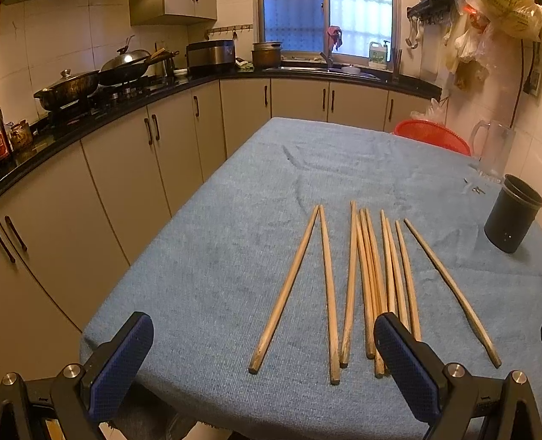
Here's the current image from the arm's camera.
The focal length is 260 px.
more remote of pixel x=447, y=114 and the red basket ... Pixel x=447, y=114.
pixel x=277, y=180 vs pixel x=158, y=136 farther ... Pixel x=158, y=136.
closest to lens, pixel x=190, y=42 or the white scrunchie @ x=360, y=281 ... Can't see any white scrunchie.
the blue tablecloth @ x=224, y=252 observed depth ... 28.3 centimetres.
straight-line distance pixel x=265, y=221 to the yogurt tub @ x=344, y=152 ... Not in view.
